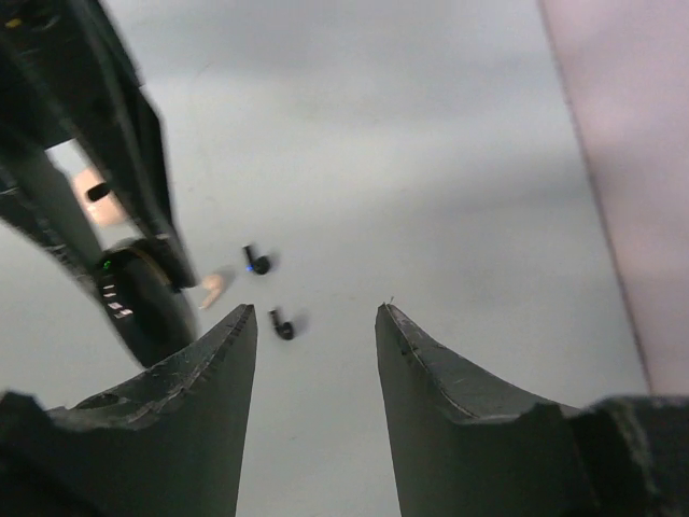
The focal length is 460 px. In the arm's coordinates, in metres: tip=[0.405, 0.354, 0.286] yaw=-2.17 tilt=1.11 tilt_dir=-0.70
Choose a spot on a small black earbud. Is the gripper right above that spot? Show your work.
Small black earbud: pixel (258, 263)
Where the gripper would land: (258, 345)
Offset right in the image ≈ -0.002 m
Offset up in the image ≈ 0.071 m
Image right, in the arm's axes = (cos(yaw), sin(yaw)) = (cos(-2.17), sin(-2.17)) = (-0.564, -0.826)
Image up, in the arm's axes = (-sin(yaw), cos(yaw)) = (0.826, -0.564)
Move = offset right * image right + offset up * image up = -0.002 * (-0.564, -0.826) + 0.071 * (0.826, -0.564) = (0.060, -0.038) m
Goal = tip + move = (0.405, 0.354) + (0.060, -0.038) = (0.465, 0.316) m
Length of the move = sqrt(0.060^2 + (-0.038)^2) = 0.071 m
Lined up (within 0.02 m)? 0.071 >= 0.02, so no
